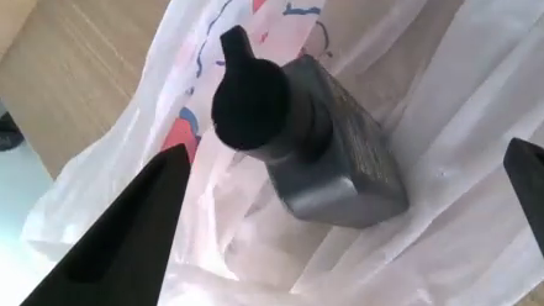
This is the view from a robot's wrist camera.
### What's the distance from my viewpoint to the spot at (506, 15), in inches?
8.4

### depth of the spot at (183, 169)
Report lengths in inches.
4.9

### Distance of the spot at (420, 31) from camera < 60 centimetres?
Yes.

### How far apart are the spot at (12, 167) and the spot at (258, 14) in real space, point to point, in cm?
174.7

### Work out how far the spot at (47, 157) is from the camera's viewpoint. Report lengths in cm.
39.4

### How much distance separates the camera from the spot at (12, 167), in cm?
162.9

